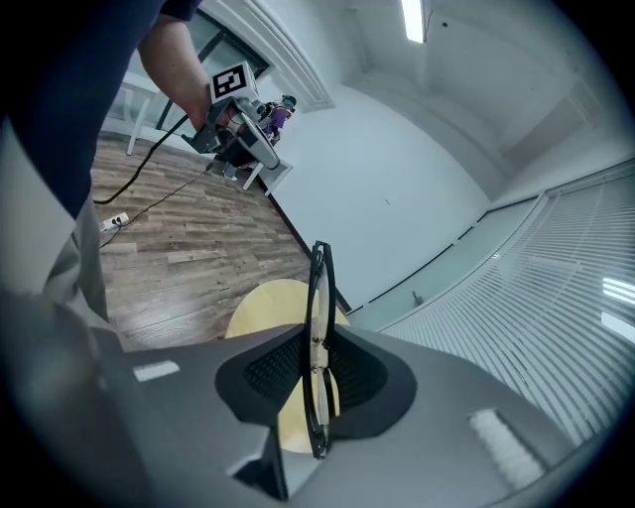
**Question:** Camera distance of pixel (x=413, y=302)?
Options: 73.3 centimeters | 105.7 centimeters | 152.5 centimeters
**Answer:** 105.7 centimeters

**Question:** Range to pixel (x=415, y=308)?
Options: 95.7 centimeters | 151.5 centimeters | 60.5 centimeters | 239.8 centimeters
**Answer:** 95.7 centimeters

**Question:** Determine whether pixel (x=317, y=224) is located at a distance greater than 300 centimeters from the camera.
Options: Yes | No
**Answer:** No

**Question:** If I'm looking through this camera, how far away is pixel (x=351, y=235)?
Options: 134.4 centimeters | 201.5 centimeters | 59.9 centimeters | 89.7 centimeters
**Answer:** 201.5 centimeters

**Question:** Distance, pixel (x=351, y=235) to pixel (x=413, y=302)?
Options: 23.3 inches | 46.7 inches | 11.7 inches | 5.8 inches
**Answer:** 46.7 inches

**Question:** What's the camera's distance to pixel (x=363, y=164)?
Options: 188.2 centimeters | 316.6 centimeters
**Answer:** 188.2 centimeters

